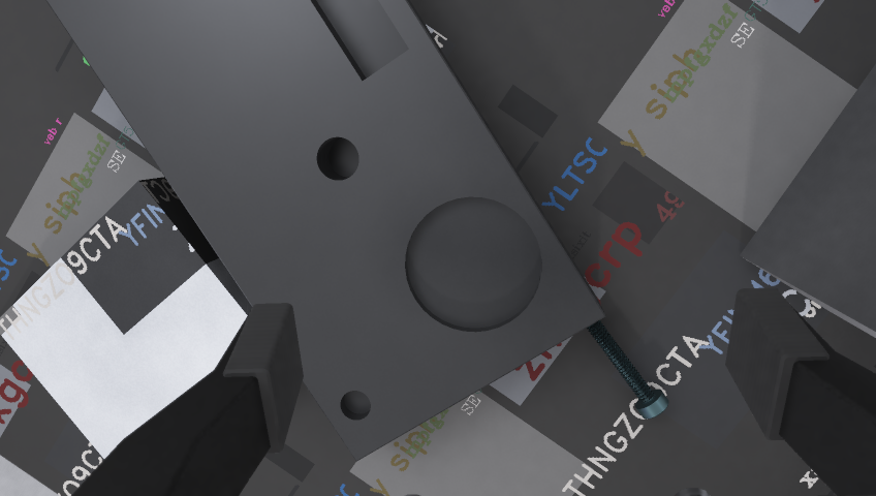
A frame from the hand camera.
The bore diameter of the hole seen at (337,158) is 14mm.
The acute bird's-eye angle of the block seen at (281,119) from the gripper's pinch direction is 59°.
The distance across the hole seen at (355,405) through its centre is 11mm.
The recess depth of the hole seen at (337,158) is 16mm.
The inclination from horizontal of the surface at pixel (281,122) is 0°.
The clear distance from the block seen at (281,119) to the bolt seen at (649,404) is 3mm.
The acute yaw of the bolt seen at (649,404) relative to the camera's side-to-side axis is 53°.
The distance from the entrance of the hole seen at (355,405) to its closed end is 6mm.
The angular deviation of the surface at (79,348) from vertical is 77°.
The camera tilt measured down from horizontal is 79°.
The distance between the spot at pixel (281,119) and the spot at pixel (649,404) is 163mm.
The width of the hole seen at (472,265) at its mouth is 46mm.
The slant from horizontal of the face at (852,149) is 90°.
